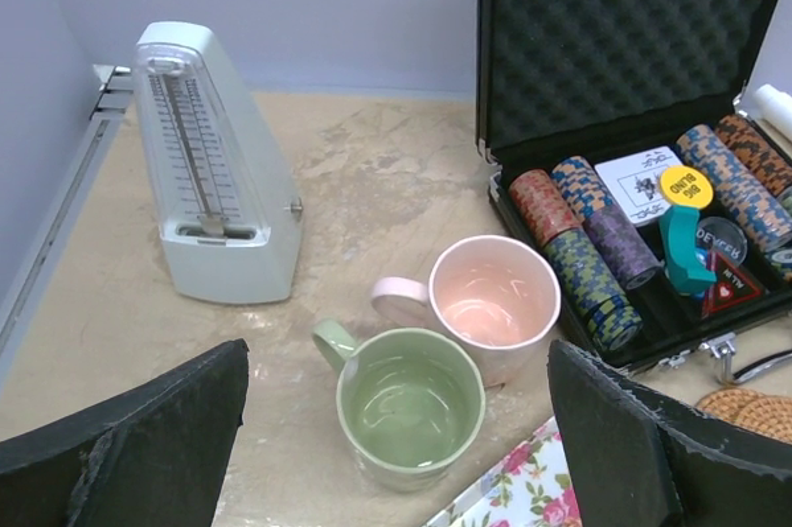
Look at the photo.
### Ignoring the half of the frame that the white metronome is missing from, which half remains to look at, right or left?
left

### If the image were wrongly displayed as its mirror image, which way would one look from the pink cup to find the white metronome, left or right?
right

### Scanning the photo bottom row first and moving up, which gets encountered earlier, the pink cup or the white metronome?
the pink cup

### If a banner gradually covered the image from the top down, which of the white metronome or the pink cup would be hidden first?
the white metronome

